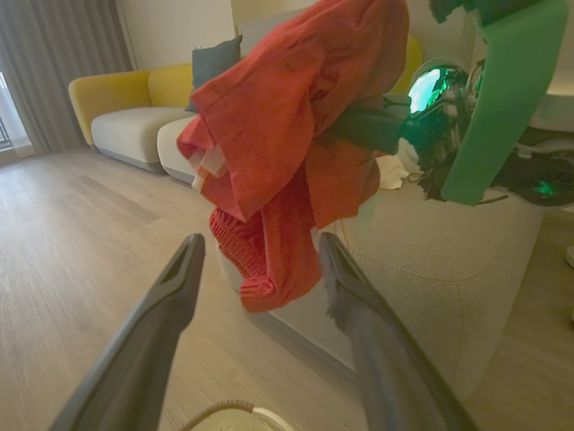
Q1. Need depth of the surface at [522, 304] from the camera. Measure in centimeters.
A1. 78.1 centimetres

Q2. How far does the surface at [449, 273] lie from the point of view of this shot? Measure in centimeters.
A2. 39.9 centimetres

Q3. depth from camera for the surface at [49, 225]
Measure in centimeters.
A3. 135.6 centimetres

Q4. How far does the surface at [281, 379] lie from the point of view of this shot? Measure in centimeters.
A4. 63.3 centimetres

